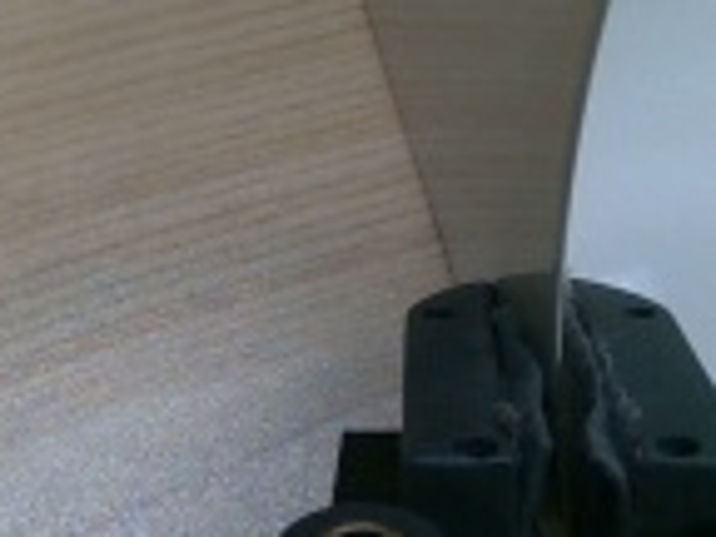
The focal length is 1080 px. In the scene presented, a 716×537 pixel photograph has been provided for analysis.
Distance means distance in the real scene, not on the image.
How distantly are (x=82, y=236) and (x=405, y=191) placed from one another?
0.124ft

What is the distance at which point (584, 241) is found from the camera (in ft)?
0.424

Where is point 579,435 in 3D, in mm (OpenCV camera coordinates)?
(17, 13, 83)

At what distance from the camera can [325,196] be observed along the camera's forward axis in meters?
0.130

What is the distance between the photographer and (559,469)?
0.088m

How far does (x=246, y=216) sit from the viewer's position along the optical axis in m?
0.127

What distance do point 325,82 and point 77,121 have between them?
3.1 centimetres

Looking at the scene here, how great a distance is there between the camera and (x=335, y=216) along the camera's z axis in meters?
0.128

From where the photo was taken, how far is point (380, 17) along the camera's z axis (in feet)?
0.454

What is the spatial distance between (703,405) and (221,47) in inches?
3.39

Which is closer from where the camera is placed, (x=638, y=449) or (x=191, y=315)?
(x=638, y=449)

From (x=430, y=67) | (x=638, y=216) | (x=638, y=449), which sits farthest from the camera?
(x=638, y=216)

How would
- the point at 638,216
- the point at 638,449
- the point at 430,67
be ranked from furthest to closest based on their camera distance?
1. the point at 638,216
2. the point at 430,67
3. the point at 638,449

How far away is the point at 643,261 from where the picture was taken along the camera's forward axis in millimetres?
128

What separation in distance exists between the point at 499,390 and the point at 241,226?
5.3cm

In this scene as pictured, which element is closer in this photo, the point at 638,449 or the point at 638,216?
the point at 638,449

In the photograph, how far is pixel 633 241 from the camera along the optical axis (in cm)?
12.9

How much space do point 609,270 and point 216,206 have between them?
47mm

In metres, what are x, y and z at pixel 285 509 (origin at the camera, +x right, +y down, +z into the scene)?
(-0.007, 0.024, 0.107)

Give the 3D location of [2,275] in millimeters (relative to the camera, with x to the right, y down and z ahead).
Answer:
(-39, 1, 121)

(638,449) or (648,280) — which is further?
(648,280)

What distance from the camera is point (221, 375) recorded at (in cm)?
11.5
